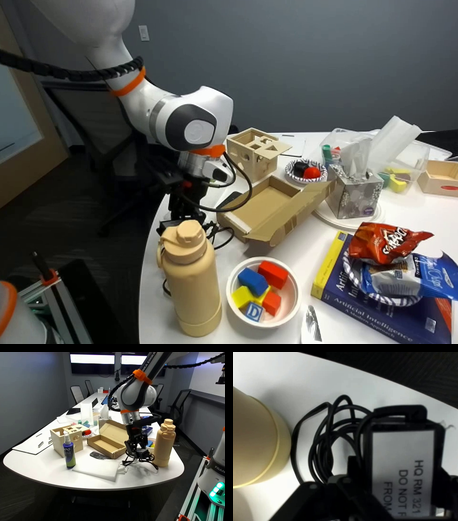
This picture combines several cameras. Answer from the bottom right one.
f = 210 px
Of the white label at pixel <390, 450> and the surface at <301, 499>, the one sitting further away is the white label at pixel <390, 450>.
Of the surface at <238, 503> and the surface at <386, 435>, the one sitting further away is the surface at <238, 503>.
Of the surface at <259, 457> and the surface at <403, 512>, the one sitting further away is the surface at <259, 457>.
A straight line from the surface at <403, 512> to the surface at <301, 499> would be 0.073 m long.
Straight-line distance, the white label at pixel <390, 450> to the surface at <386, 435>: 0.010 m.
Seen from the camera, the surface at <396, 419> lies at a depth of 0.142 m.
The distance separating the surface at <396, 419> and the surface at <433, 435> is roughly 0.026 m.
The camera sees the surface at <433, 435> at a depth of 0.131 m.
